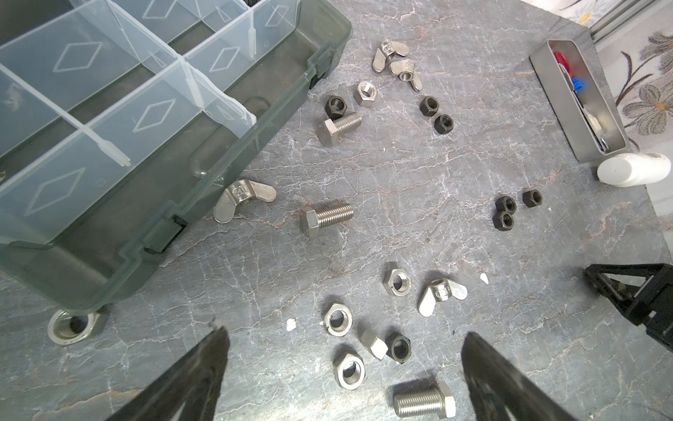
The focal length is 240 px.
Query: Looking from the camera, should the label 'the silver screw located at column 424, row 401 is on the left of the silver nut located at column 73, row 326' be rejected?
Result: yes
Query: If the silver nut located at column 73, row 326 started tipping sideways toward the silver screw located at column 424, row 401, which side of the silver nut located at column 73, row 326, left or right as the camera sees it, would need a brace?
Result: right
Query: Compared with the silver screw located at column 424, row 401, does the silver nut located at column 73, row 326 have more room between it and the photo's bottom edge?
Result: yes
